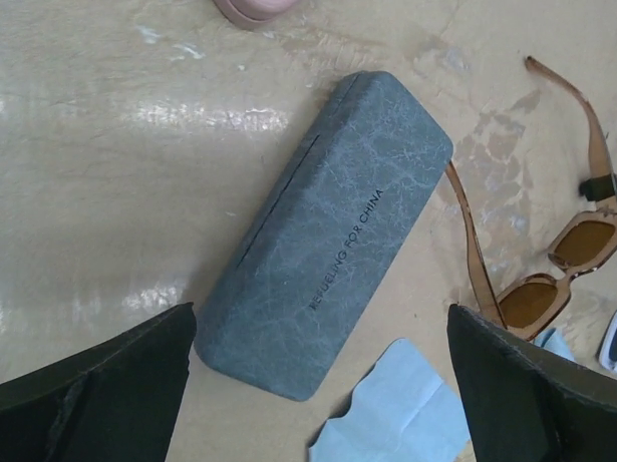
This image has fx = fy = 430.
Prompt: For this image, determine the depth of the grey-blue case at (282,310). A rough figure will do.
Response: 20 cm

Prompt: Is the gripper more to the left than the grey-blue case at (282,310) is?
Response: no

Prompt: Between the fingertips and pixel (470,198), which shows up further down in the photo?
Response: the fingertips

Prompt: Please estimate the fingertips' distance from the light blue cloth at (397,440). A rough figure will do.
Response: 20 cm

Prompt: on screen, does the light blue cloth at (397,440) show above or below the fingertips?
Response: below

